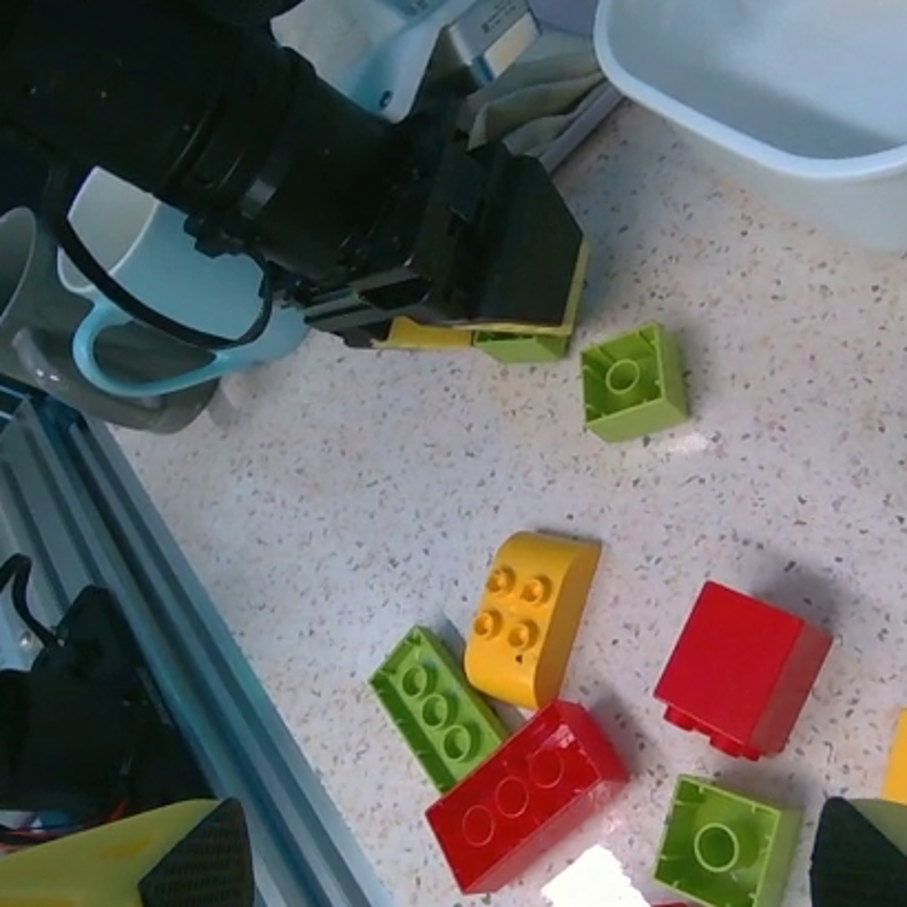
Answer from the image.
Operator: Would a gripper moving from the long green brick @ 439,704 to the red block @ 737,671 need to go rightward in the frame?
Robot: Yes
Operator: Suppose the long red brick @ 520,795 gets towed away from the red block @ 737,671. Which side of the long red brick @ 520,795 is at the front, left or right?
Robot: Left
